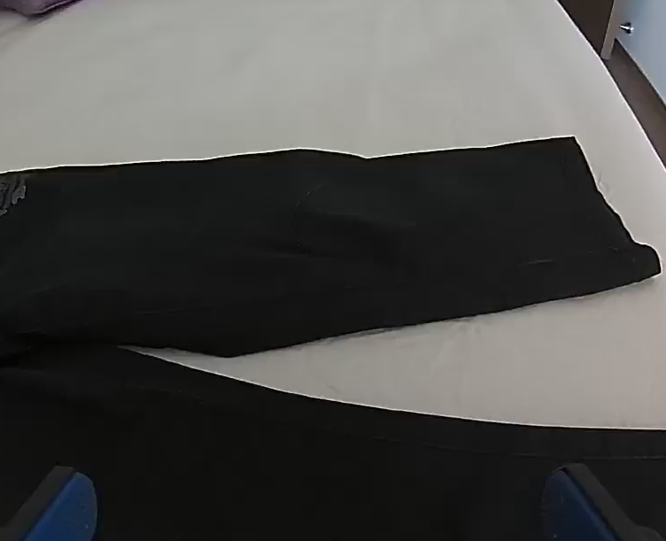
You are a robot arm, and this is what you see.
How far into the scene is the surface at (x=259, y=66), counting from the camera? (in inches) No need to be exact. 24 inches
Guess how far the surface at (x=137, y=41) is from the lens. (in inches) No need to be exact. 27 inches
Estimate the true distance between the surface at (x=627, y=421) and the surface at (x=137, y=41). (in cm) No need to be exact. 73 centimetres
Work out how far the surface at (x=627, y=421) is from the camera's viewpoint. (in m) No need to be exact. 0.30 metres
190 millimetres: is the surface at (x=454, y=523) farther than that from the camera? yes
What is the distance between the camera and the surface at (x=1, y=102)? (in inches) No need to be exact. 23 inches
